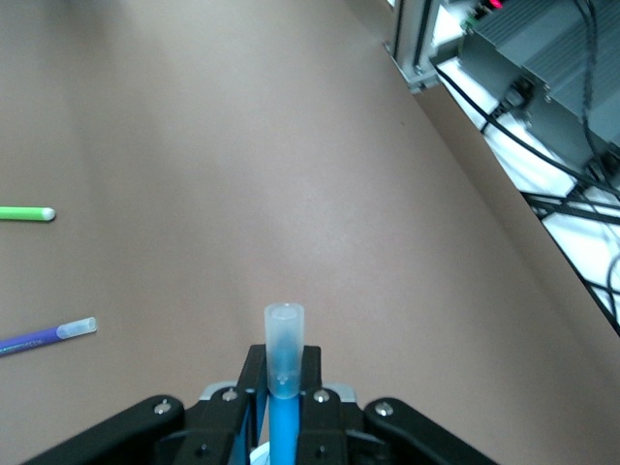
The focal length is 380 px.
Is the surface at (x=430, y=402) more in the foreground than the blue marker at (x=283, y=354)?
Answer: No
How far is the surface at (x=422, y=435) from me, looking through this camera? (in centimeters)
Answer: 9.9 centimeters.
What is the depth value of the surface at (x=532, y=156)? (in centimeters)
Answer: That's 42.5 centimeters.
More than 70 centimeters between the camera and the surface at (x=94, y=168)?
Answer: No
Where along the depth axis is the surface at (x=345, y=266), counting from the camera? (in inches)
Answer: Somewhere near 15.8 inches.
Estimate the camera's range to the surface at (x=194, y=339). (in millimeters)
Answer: I'd say 389 millimeters.
